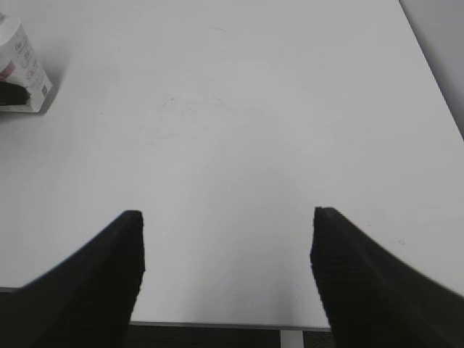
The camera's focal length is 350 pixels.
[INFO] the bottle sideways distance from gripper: Left: 22.4 cm
